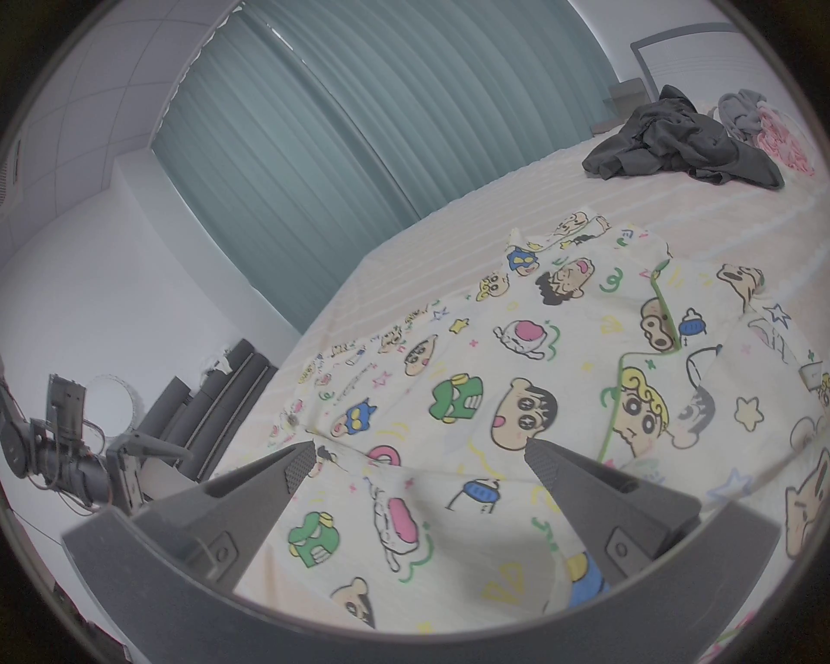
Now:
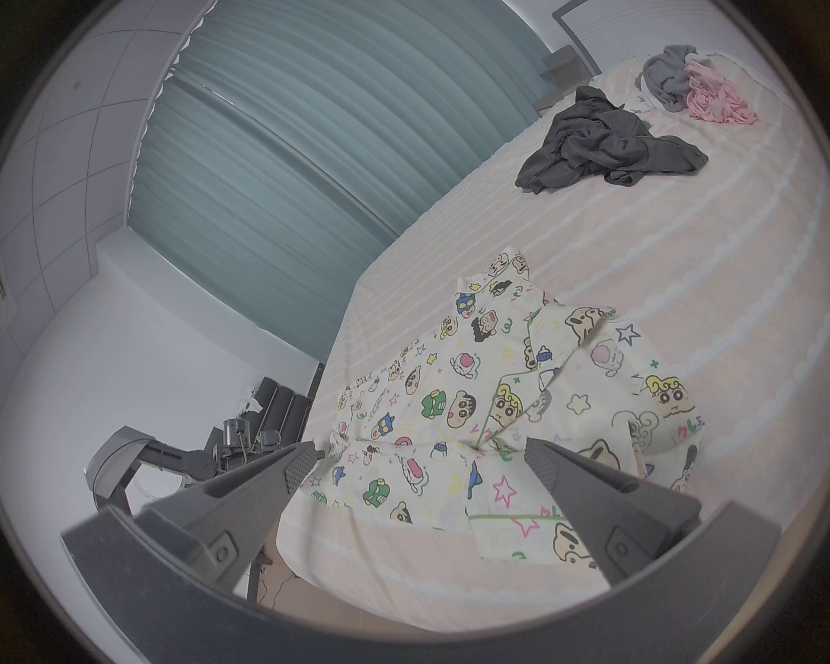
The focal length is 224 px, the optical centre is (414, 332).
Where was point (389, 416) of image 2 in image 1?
[368, 405]
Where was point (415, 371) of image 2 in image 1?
[426, 343]
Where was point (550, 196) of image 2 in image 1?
[626, 181]
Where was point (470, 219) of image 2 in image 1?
[517, 198]
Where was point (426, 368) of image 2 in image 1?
[447, 339]
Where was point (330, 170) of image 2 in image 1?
[367, 135]
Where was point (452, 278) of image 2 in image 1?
[495, 241]
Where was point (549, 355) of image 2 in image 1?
[701, 326]
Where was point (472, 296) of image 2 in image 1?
[532, 254]
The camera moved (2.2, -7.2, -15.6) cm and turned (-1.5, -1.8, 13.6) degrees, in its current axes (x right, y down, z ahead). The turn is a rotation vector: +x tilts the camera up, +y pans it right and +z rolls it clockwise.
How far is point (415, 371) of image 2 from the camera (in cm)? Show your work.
Same point in image 1: (426, 343)
Lens distortion: small
Without the rotation = (426, 343) rotated by (1.5, 1.8, -13.6) degrees = (435, 333)
Shift in y = 333 - 371 = -38 px
Pixels from centre = 333 - 332 = 1 px
Depth = (focal length × move down - pixels from centre × move ahead) / shift = (224 × (-7.2) - 1 × (-15.6)) / (-38) = (-1612.8 - (-15.6)) / (-38) = -1597.2 / (-38) = 42.0 cm
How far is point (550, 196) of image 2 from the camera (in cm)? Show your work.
Same point in image 1: (626, 181)
Lens distortion: too large to triangulate
Depth by eye ≈ 39.7 cm
